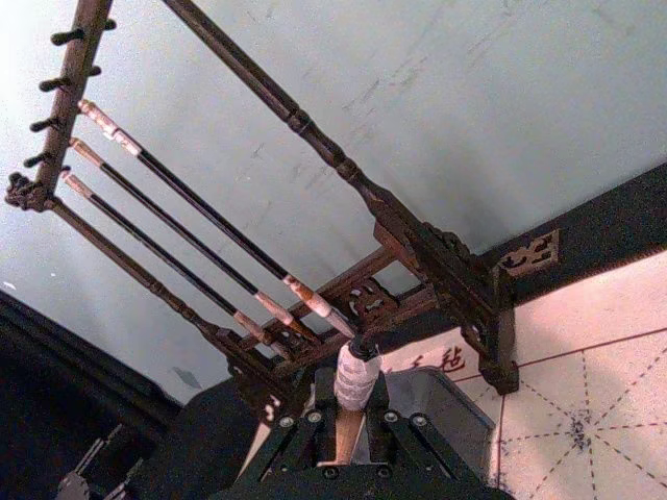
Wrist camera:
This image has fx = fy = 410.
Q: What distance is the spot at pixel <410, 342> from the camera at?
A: It's 37.2 cm away.
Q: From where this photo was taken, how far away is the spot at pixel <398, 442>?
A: Approximately 14.1 cm.
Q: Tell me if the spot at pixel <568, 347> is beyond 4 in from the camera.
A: yes
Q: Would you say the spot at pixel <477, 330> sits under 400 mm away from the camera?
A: yes
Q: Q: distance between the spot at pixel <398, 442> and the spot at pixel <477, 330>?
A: Approximately 14.3 cm.
